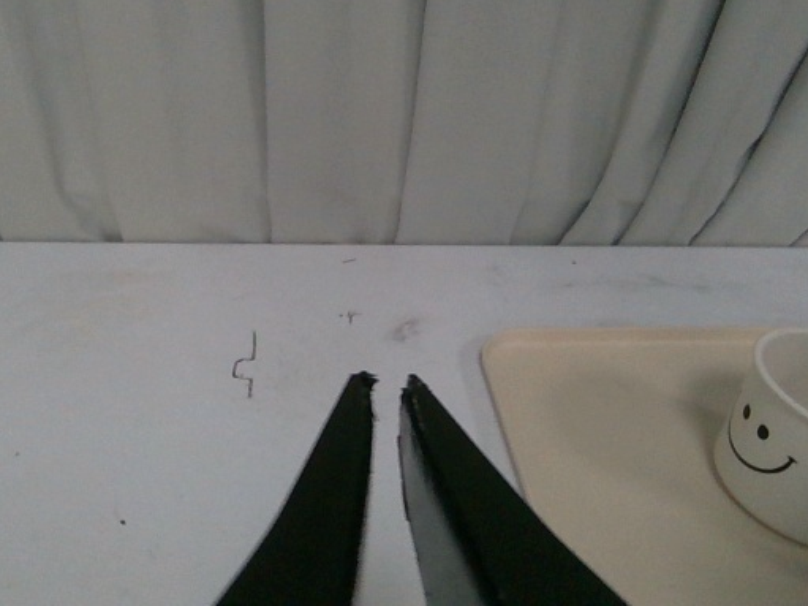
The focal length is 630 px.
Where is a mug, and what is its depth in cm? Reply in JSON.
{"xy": [778, 437], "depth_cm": 32.7}
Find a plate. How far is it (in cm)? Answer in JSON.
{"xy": [601, 418], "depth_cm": 42.7}
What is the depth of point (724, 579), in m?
0.33
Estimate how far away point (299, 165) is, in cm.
54.7
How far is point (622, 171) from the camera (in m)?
0.55
